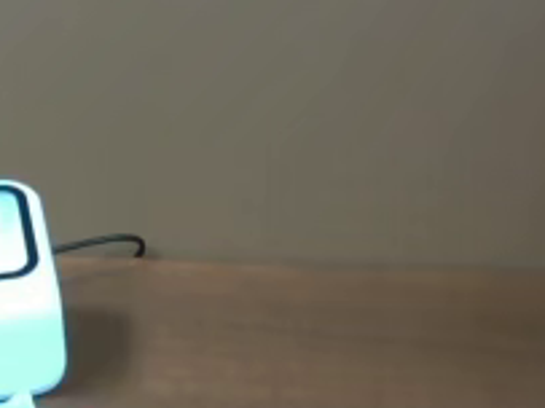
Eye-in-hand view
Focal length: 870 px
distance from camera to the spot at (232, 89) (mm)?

586 millimetres

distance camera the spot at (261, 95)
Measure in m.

0.587 metres

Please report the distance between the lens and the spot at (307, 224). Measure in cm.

62.0 centimetres

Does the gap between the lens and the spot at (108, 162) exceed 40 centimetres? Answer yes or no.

Yes

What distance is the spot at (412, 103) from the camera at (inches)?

23.1 inches

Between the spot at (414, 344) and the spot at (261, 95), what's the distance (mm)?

190 millimetres

